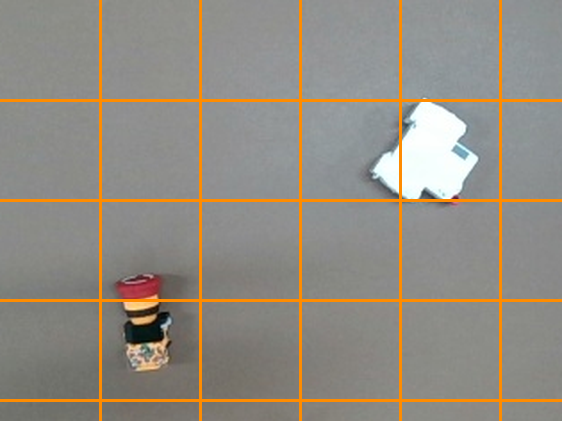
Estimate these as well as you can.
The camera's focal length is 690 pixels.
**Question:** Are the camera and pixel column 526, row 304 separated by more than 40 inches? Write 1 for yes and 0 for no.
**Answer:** 0

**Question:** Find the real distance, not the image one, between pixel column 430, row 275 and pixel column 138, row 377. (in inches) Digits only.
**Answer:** 10.7

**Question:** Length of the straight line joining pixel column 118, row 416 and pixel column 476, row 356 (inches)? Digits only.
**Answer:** 12.7

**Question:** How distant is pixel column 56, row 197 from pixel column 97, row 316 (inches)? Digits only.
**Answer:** 4.3

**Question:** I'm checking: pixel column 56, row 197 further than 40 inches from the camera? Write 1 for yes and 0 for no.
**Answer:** 0

